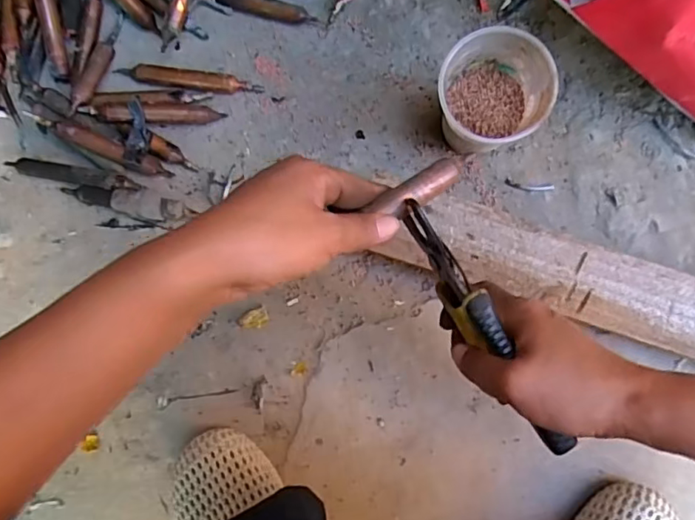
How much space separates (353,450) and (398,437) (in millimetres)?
45

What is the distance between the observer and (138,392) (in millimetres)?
560

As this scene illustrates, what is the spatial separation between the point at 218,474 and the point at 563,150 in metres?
0.448

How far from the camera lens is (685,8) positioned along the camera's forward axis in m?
0.413

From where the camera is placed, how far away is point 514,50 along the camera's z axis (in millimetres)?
444

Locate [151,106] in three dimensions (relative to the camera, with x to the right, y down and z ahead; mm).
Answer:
(-192, -150, 545)

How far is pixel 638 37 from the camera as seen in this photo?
45.6cm

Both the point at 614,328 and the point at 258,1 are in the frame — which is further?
the point at 258,1

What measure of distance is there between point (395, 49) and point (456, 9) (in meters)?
0.072

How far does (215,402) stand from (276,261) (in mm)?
334

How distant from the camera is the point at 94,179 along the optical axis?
54.2cm

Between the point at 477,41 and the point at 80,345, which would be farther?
the point at 477,41

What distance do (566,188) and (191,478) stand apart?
0.448 meters

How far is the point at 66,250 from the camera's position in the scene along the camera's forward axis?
1.863ft

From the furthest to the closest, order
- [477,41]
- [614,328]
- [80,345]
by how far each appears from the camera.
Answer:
[614,328]
[477,41]
[80,345]

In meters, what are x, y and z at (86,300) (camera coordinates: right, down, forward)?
(-0.115, 0.018, 0.246)

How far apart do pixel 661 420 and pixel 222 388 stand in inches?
15.46

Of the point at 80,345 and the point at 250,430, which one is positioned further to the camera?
the point at 250,430

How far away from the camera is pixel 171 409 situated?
1.837 ft

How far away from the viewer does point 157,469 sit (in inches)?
21.86

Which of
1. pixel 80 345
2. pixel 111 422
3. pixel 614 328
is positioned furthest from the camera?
pixel 111 422

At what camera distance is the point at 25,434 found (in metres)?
0.238

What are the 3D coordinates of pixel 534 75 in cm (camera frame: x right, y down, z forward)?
(14.9, -14.7, 44.8)
